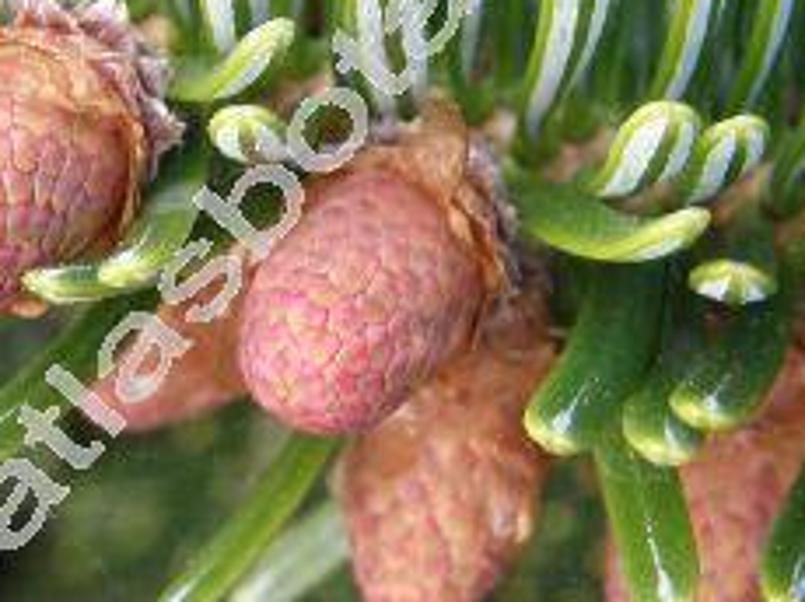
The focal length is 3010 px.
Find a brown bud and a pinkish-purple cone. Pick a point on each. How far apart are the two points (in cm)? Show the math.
Brown bud: pixel (449, 481), depth ~ 9.9 cm
Pinkish-purple cone: pixel (372, 285), depth ~ 9.2 cm
Offset across the image ~ 0.7 cm
Depth offset = 9.9 - 9.2 = 0.7 cm
Distance = sqrt(offset across the image**2 + depth offset**2) = sqrt(0.7**2 + 0.7**2) = 1.0 cm
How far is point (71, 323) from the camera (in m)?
0.098
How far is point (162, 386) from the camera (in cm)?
10.3
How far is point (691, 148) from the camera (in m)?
0.094
